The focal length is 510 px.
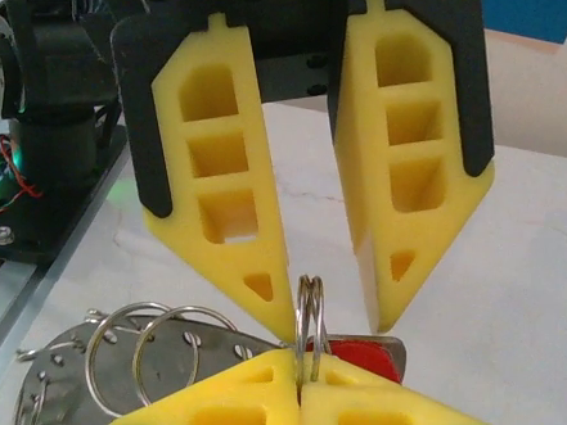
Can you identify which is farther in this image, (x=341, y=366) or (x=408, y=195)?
(x=408, y=195)

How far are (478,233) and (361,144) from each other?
0.418 meters

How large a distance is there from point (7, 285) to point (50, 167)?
0.099 metres

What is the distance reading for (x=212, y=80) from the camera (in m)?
0.099

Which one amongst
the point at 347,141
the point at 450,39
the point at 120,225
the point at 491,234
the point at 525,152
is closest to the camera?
the point at 450,39

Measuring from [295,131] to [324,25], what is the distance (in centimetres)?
45.9

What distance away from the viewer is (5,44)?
32.0 centimetres

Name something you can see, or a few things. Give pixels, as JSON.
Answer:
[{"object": "keyring", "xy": [309, 308]}, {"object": "red-headed key", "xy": [367, 355]}]

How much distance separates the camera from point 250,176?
0.096 m

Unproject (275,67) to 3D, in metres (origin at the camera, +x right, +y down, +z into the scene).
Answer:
(-0.002, -0.041, 0.140)

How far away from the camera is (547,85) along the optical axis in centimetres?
67.6

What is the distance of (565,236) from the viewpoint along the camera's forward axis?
49.9cm

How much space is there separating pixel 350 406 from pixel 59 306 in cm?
29.3

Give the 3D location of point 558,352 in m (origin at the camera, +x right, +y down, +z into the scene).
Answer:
(0.201, 0.102, 0.366)

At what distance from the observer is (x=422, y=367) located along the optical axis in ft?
1.091

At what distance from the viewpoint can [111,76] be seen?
352mm

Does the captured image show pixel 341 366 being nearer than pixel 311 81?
Yes

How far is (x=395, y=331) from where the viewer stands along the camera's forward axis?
0.355 metres
